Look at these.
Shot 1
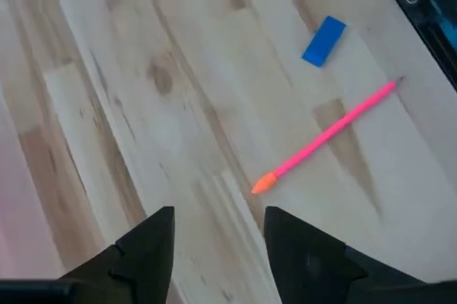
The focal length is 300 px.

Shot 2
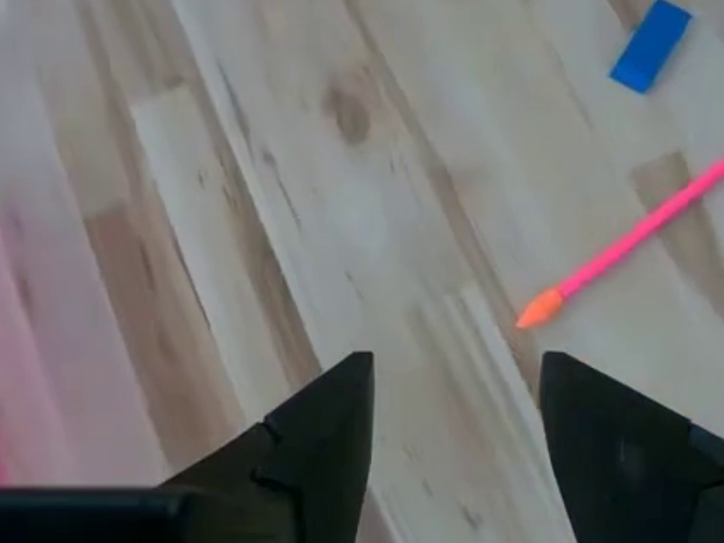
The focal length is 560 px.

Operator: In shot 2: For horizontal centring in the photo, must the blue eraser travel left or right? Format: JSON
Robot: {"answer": "left"}
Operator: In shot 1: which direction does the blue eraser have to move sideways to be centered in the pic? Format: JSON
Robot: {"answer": "left"}
